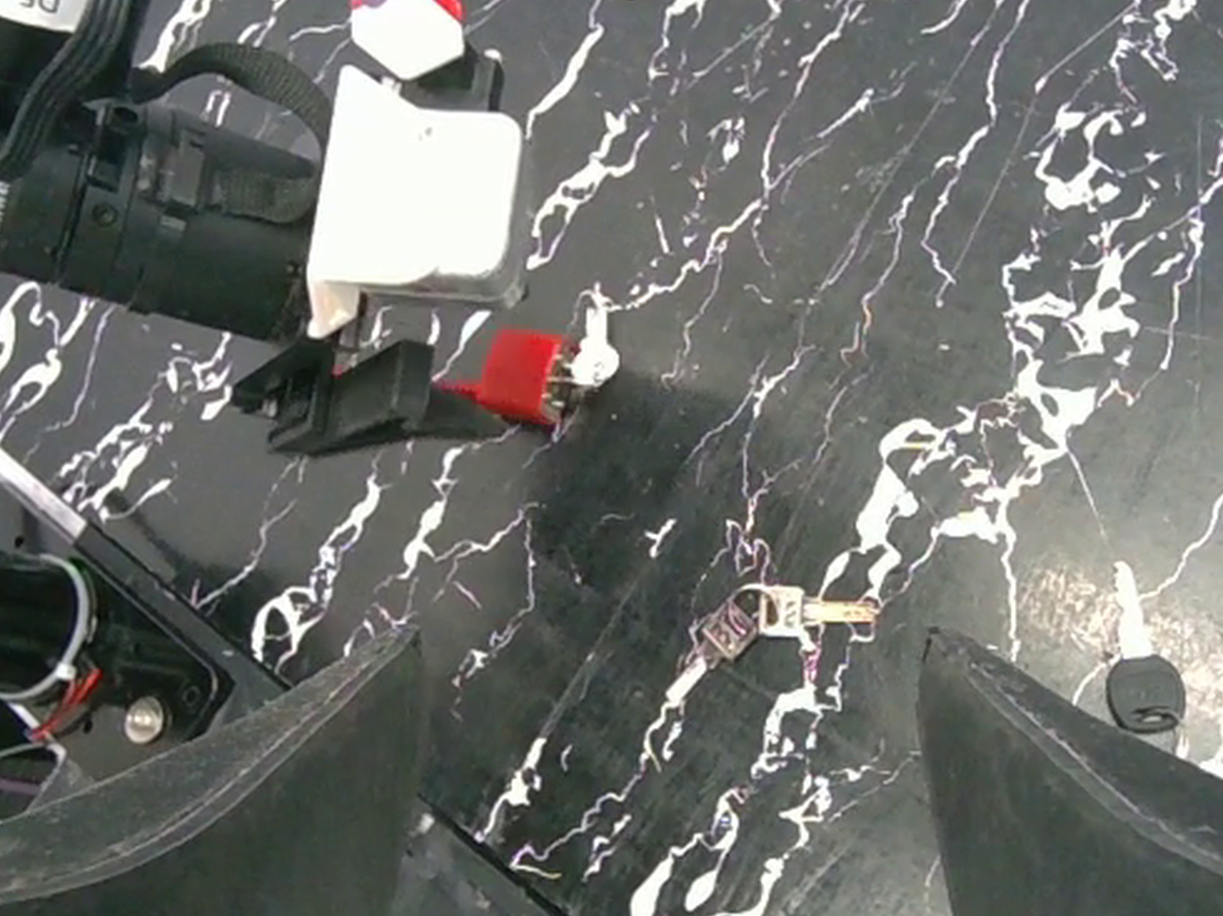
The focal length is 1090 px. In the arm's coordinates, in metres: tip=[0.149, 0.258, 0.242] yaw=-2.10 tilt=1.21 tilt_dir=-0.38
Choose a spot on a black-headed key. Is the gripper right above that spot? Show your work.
Black-headed key: pixel (1139, 687)
Where the gripper would land: (917, 770)
Gap right in the image ≈ 0.072 m
Gap up in the image ≈ 0.022 m
Image right, in the arm's axes = (cos(yaw), sin(yaw)) = (cos(-2.10), sin(-2.10)) = (-0.505, -0.863)
Image up, in the arm's axes = (-sin(yaw), cos(yaw)) = (0.863, -0.505)
Move = gap right × image right + gap up × image up = 0.072 × (-0.505, -0.863) + 0.022 × (0.863, -0.505) = (-0.017, -0.073) m
New position = tip + move = (0.149, 0.258) + (-0.017, -0.073) = (0.132, 0.185) m
Distance to move = √((-0.017)² + (-0.073)²) = 0.075 m
Lined up (within 0.02 m)? 0.075 ≥ 0.02, so no
